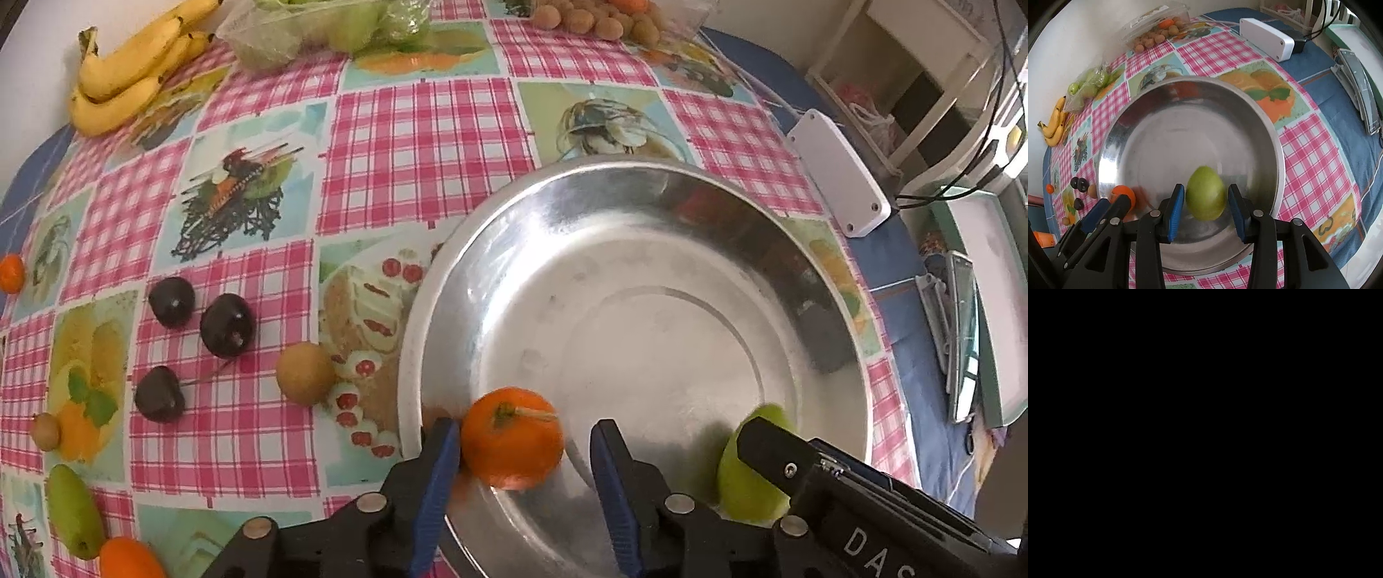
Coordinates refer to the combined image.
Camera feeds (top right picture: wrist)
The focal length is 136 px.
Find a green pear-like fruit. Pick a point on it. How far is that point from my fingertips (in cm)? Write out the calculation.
Where the fingertips would meet: at (1206, 190), depth ≈ 12.9 cm
Green pear-like fruit: at (1205, 193), depth ≈ 11.5 cm
Forward = object depth - fingertip depth = 11.5 - 12.9 = -1.4 cm
Right of the fingertips ≈ -0.1 cm
Down from the fingertips ≈ -0.1 cm
Straight-line distance = sqrt(forward^2 + right^2 + down^2) = sqrt((-1.4)^2 + (-0.1)^2 + (-0.1)^2) = 1.4 cm
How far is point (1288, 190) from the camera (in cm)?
12.6
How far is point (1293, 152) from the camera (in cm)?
13.4
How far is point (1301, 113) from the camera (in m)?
0.14
